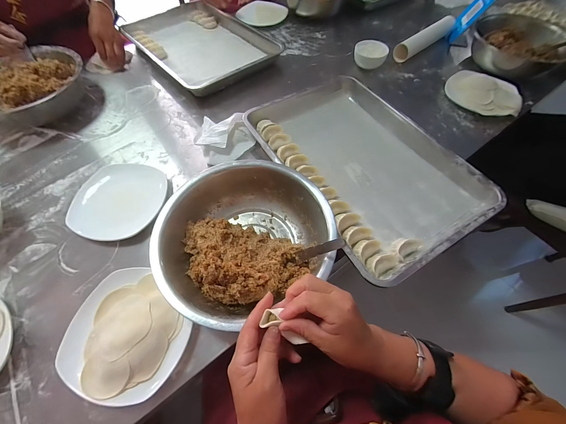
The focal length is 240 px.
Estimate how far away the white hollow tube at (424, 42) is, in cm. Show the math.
Edge pixels: (393, 58), (455, 19)
Physical span: about 24.2 cm
Span in the image = sqrt((455 - 393)^2 + (58 - 19)^2) = 73 px
Depth = focal length * physical span / span in the image = 240 * 24.2 / 73 = 79.6 cm
